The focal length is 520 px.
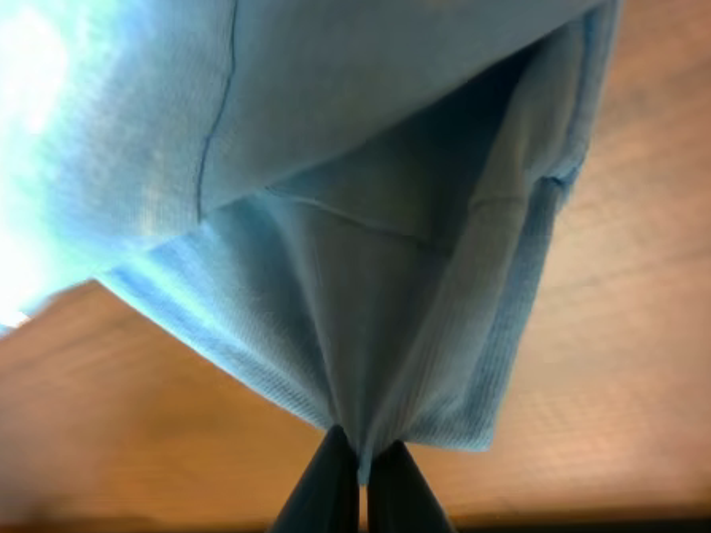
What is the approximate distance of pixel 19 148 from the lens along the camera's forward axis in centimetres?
18.5

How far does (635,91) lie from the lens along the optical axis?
14.0 cm

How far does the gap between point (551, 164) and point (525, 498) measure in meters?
0.173

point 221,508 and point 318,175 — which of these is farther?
point 221,508

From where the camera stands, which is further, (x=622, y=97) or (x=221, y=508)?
(x=221, y=508)

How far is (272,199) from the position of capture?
0.172m

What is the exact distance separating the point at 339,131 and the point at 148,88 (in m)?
0.063

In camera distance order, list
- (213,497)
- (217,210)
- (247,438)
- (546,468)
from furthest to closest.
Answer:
(213,497)
(247,438)
(546,468)
(217,210)

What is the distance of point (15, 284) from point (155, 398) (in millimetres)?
83

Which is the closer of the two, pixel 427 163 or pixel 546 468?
pixel 427 163

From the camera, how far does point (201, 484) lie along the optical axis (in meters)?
0.293

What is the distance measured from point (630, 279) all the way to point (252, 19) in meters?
0.146

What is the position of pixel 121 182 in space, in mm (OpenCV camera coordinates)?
(-82, -29, 181)

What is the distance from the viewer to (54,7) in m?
0.155

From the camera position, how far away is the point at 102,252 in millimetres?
197

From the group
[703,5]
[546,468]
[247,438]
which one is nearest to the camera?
[703,5]

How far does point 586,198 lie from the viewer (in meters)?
0.159

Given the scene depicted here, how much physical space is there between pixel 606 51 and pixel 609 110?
16mm

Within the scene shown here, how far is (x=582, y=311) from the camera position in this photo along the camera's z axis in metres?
0.182

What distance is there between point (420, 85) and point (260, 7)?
0.051 meters

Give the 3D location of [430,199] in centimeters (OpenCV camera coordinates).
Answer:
(2.3, -2.0, 15.8)

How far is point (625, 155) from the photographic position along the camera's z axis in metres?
0.150

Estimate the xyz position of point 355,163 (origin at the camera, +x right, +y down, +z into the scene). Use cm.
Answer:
(0.0, -3.2, 16.2)
